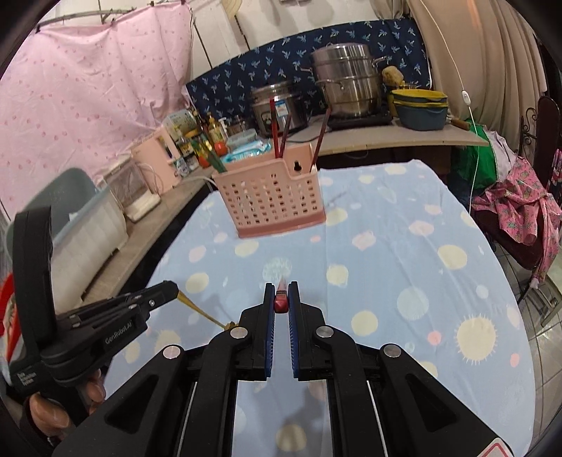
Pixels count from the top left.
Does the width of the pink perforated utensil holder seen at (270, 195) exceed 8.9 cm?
Yes
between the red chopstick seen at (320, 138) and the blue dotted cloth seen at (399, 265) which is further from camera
The red chopstick
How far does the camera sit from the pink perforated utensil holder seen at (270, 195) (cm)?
39.0 cm
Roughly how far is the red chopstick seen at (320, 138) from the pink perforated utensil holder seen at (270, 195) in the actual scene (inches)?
5.6 in
